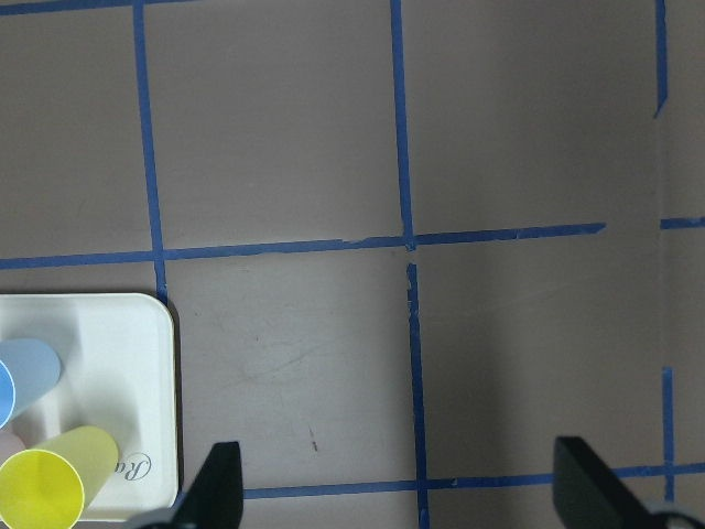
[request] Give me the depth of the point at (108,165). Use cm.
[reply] 48.5 centimetres
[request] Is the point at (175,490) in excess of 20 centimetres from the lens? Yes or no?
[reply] yes
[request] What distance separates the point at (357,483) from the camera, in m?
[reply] 0.502 metres
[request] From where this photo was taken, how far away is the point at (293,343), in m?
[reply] 0.494 metres
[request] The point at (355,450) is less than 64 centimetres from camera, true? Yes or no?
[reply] yes
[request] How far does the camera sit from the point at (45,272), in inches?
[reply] 19.4 inches
